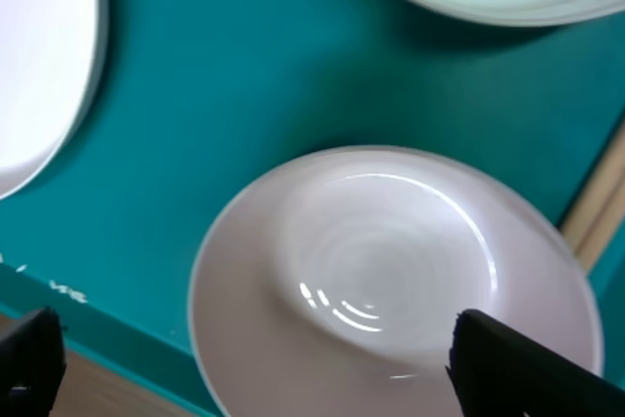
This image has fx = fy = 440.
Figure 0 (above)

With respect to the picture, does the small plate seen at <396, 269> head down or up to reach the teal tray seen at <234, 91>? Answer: up
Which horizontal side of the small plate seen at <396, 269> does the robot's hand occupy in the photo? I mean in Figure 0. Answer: left
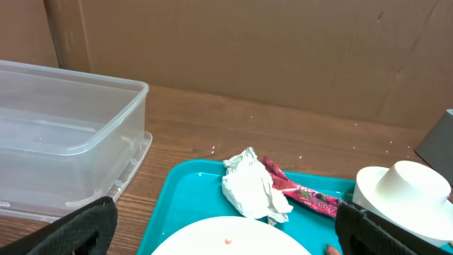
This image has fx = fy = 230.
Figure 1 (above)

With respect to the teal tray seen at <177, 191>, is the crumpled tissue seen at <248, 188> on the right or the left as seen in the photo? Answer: right
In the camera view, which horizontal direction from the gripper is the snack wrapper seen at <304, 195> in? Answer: right
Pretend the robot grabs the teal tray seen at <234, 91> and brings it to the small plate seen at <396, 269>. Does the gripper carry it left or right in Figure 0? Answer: right
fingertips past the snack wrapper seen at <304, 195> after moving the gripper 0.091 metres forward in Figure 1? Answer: no
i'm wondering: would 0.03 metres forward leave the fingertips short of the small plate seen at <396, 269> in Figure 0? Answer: yes
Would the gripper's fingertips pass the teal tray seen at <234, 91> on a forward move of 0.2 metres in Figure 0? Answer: yes
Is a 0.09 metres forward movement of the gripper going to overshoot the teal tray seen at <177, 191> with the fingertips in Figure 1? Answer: no
